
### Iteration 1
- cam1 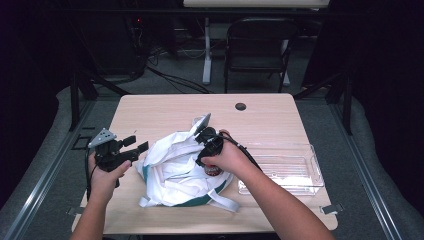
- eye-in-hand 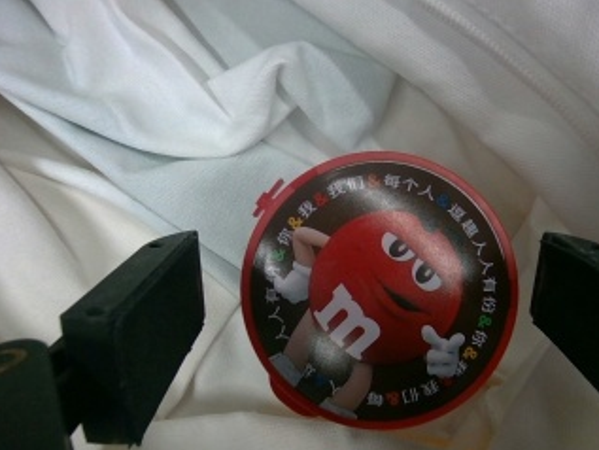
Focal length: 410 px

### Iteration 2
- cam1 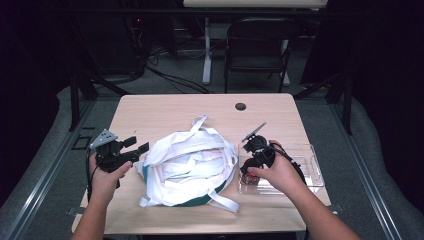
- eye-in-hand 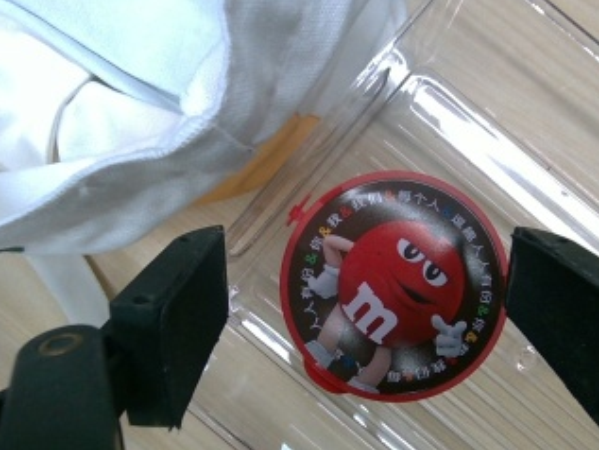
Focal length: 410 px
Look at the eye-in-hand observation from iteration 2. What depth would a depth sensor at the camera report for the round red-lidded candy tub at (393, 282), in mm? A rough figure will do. about 98 mm
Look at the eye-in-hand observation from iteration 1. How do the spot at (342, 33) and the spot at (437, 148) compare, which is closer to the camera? the spot at (342, 33)
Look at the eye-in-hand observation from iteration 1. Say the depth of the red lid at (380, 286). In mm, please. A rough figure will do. about 89 mm
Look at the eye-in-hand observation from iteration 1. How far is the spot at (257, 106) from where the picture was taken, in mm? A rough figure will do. about 153 mm
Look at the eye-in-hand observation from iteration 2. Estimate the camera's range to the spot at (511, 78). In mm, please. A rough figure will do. about 189 mm
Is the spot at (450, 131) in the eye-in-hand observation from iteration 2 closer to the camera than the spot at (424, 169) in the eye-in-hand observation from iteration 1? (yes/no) no
